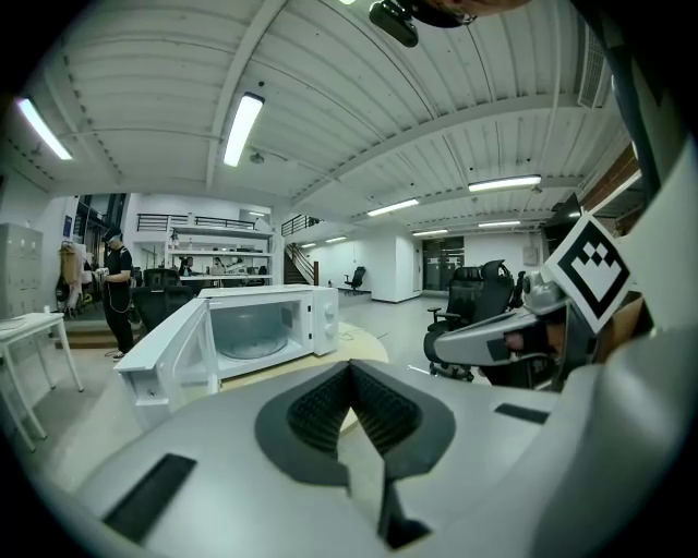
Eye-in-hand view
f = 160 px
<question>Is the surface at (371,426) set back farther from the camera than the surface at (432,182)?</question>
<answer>no</answer>
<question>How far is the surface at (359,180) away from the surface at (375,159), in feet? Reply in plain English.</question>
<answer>Taking depth into account, the surface at (359,180) and the surface at (375,159) are 3.0 ft apart.</answer>
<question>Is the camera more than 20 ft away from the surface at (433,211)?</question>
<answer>no</answer>
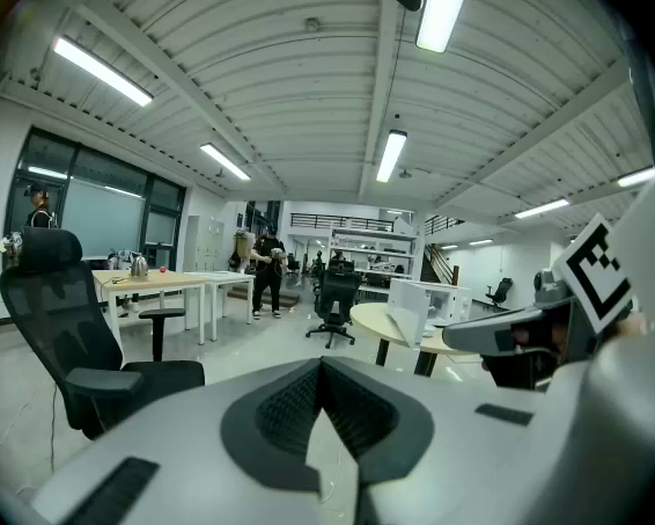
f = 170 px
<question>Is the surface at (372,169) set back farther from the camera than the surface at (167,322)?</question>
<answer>yes</answer>
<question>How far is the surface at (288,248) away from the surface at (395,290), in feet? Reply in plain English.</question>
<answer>Taking depth into account, the surface at (288,248) and the surface at (395,290) are 15.2 ft apart.</answer>
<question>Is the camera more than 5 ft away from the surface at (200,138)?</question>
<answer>yes</answer>
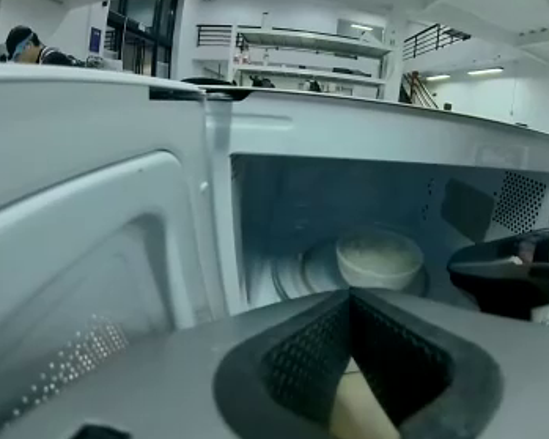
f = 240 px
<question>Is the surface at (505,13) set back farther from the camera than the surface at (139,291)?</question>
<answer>yes</answer>
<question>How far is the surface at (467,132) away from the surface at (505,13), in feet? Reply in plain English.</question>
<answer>Taking depth into account, the surface at (467,132) and the surface at (505,13) are 14.4 ft apart.</answer>
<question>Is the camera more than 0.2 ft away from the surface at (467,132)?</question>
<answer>yes</answer>
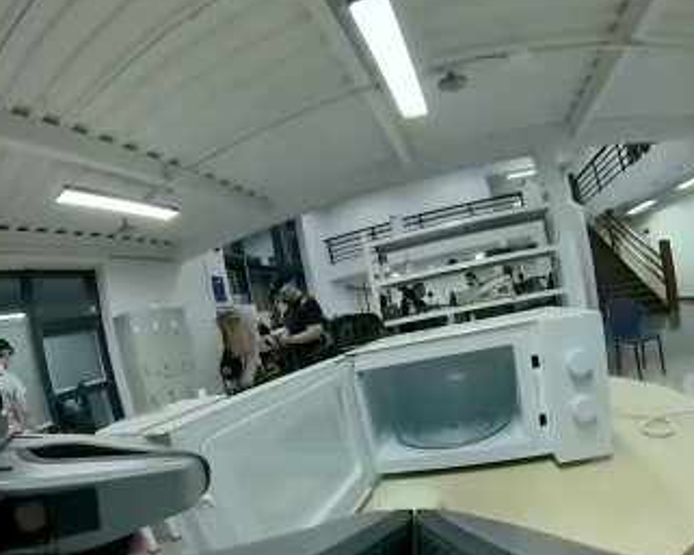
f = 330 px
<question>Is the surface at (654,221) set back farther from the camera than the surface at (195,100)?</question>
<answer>yes</answer>
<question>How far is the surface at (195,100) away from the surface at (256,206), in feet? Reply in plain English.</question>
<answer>Taking depth into account, the surface at (195,100) and the surface at (256,206) are 6.4 ft apart.</answer>
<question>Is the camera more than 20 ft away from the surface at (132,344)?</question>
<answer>no</answer>
